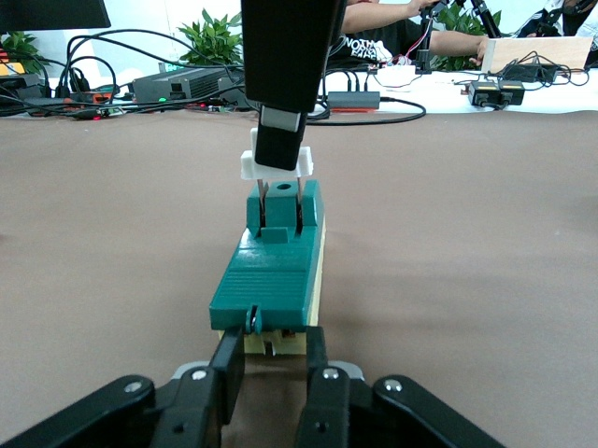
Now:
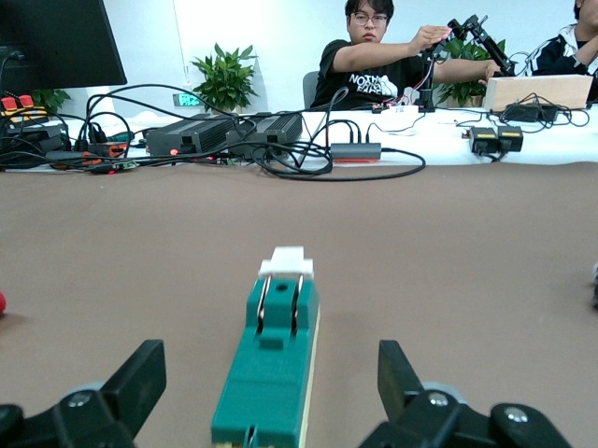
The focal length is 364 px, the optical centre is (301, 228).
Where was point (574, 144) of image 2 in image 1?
[574, 99]
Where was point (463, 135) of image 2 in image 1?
[463, 91]
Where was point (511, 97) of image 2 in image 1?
[510, 58]
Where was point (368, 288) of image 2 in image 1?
[374, 209]
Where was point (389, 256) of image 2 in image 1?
[393, 184]
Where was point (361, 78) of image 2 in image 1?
[355, 42]
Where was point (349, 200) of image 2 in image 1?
[349, 140]
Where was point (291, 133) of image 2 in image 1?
hidden
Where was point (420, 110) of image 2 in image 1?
[416, 71]
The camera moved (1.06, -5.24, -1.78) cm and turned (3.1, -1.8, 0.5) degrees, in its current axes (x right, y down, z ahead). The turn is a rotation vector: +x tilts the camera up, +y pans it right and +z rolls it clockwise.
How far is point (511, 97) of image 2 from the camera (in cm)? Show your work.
Match in image 1: (510, 58)
Lens distortion: small
Corrected for the turn = (510, 58) rotated by (-3.1, 1.8, -0.5) degrees = (519, 77)
Disparity in y = 77 - 97 = -20 px
Pixels from centre = 77 - 228 = -151 px
Depth = (focal length * move down - pixels from centre * move ahead) / disparity = (364 * (-5.24) - (-151) * (-1.78)) / (-20) = (-1907.36 - 268.78) / (-20) = -2176.14 / (-20) = 108.8 cm
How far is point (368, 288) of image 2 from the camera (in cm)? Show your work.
Match in image 1: (374, 209)
Lens distortion: small
Corrected for the turn = (374, 209) rotated by (-3.1, 1.8, -0.5) degrees = (386, 228)
Disparity in y = 228 - 288 = -60 px
Pixels from centre = 228 - 228 = 0 px
Depth = (focal length * move down - pixels from centre * move ahead) / disparity = (364 * (-5.24) - 0 * (-1.78)) / (-60) = (-1907.36 - 0) / (-60) = -1907.36 / (-60) = 31.8 cm
